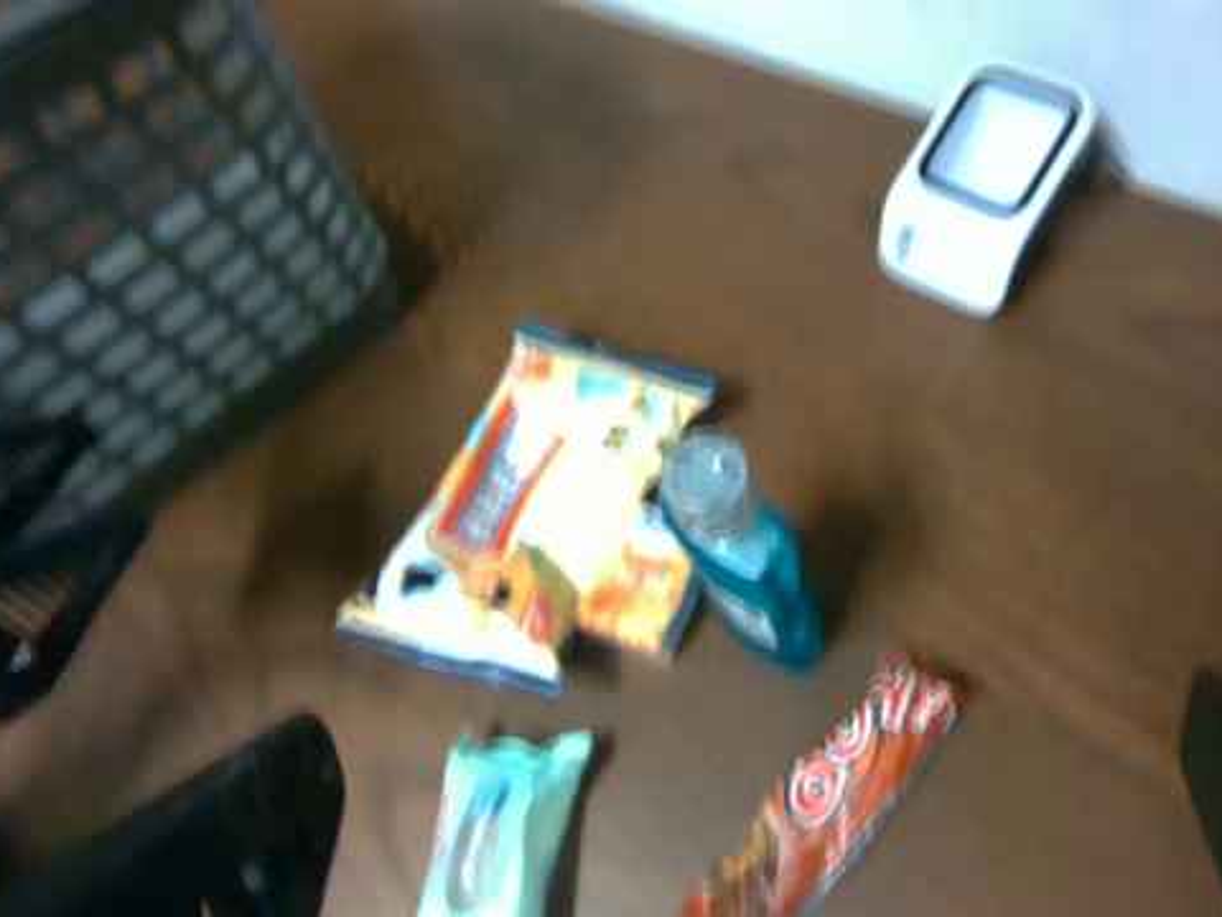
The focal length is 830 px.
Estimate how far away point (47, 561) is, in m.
0.304
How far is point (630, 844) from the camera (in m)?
0.404
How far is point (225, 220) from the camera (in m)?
0.443
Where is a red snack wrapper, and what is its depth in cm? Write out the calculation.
Position in the image: (826, 806)
Edges: (789, 774), (873, 837)
Size in the image = √((873 − 789)² + (837 − 774)²) = 105 px
Physical size ≈ 4.8 cm
Depth = focal length × physical size ÷ size in the image = 830 × 4.8 ÷ 105 = 37.9 cm
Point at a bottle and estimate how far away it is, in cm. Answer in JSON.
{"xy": [734, 533], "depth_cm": 31.1}
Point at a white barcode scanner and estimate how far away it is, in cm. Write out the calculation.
Position in the image: (1001, 154)
Edges: (917, 143), (1042, 217)
Size in the image = √((1042 − 917)² + (217 − 143)²) = 145 px
Physical size ≈ 8.9 cm
Depth = focal length × physical size ÷ size in the image = 830 × 8.9 ÷ 145 = 50.9 cm
